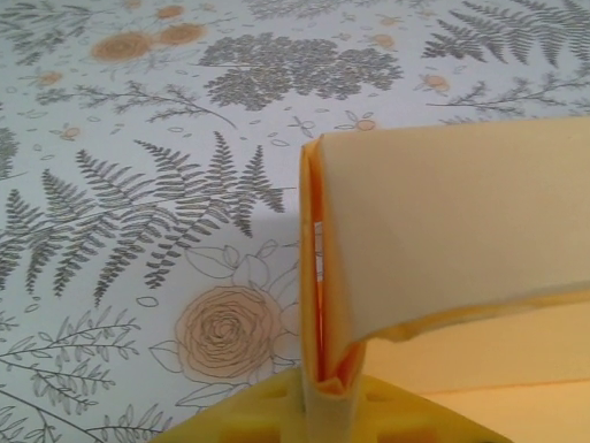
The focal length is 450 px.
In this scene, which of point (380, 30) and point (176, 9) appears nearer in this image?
point (380, 30)

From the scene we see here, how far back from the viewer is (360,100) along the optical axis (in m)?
0.26

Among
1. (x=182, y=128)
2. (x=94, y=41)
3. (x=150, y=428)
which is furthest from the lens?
(x=94, y=41)

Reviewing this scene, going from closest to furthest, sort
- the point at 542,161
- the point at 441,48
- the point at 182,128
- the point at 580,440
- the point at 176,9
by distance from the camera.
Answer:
the point at 542,161 < the point at 580,440 < the point at 182,128 < the point at 441,48 < the point at 176,9

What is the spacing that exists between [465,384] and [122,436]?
11.2 centimetres

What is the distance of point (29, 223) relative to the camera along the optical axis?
0.702 feet

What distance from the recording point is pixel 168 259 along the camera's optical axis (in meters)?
0.20

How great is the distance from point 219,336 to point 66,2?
336mm

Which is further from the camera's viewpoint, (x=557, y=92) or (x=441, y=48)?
(x=441, y=48)

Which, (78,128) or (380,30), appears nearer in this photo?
(78,128)

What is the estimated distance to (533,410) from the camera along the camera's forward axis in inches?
5.22

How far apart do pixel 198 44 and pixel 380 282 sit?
30.0 cm

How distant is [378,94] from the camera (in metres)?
0.26

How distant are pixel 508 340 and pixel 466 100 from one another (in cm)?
17.6

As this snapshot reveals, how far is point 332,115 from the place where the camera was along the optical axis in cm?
25.3

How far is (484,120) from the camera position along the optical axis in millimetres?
242

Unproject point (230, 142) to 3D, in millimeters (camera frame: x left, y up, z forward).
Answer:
(34, 42, 243)

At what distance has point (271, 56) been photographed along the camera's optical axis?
0.30m

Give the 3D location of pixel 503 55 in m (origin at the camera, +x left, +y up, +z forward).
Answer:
(-0.135, 0.107, 0.284)

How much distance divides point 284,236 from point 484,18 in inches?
9.38

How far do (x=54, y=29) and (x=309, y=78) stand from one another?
0.20 meters

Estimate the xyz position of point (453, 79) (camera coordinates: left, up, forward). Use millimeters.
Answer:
(-97, 86, 269)

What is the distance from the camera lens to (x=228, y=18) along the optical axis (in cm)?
33.7
